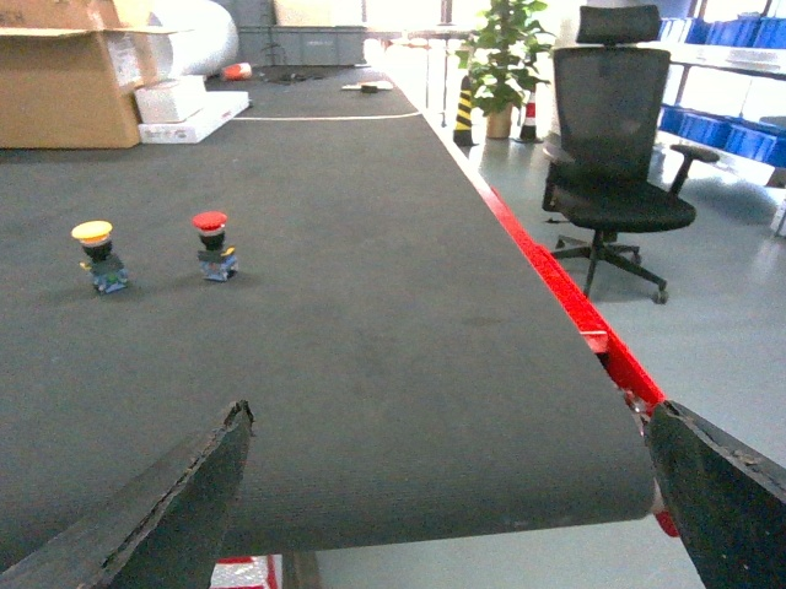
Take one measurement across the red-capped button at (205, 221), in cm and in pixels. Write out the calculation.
Actual size: about 3.8 cm
Endpoints: (192, 221), (225, 221)
Size in the image = 225 - 192 = 33 px
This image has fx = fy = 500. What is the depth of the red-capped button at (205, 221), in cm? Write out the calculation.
Distance from the camera = focal length * actual size / size in the image = 500 * 3.8 / 33 = 57.6 cm
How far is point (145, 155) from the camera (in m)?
1.121
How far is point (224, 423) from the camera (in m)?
0.089
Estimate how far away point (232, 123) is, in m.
1.426
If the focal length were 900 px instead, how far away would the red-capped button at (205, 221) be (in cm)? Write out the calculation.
Distance from the camera = focal length * actual size / size in the image = 900 * 3.8 / 33 = 103.6 cm
